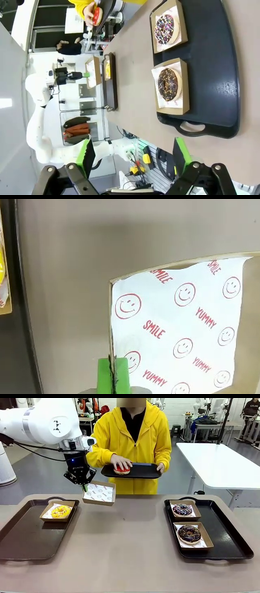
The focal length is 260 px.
Question: Compute the depth of the box @ (197, 323) in camera coordinates.
Answer: 17.0 centimetres

Question: Determine whether point (57, 373) is positioned farther from the camera than point (106, 214). (Y/N)
Answer: Y

Question: For the log: distance between the box @ (197, 323) and point (210, 304)?
Answer: 1.6 centimetres

Question: Who's closer to the camera, point (150, 363) or point (183, 219)?
Answer: point (150, 363)

Question: Depth to point (210, 304), please.
Answer: 17.1 centimetres

Question: Camera distance of point (144, 374)?
Answer: 16.6 centimetres

Question: Could you estimate how far point (34, 301) is from the camera?
Answer: 32.5 centimetres

Question: Point (144, 374) and point (183, 219): distance?
Answer: 23.1 centimetres

